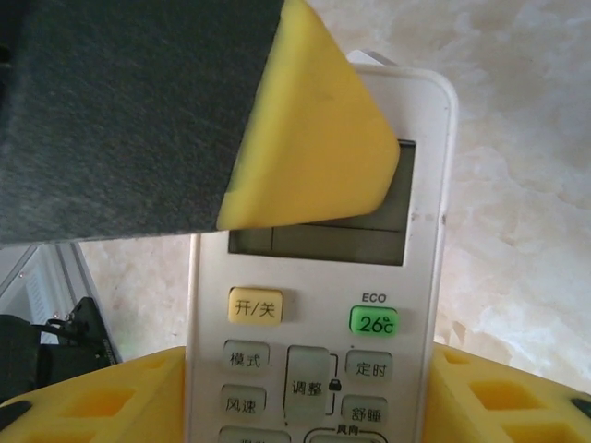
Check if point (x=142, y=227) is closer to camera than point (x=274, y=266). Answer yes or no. Yes.
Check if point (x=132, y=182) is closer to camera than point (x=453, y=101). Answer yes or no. Yes.
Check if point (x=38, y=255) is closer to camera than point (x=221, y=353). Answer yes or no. No.
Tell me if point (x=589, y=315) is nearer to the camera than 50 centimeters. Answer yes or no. Yes.
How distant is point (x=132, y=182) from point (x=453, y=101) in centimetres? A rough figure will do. 7 centimeters.
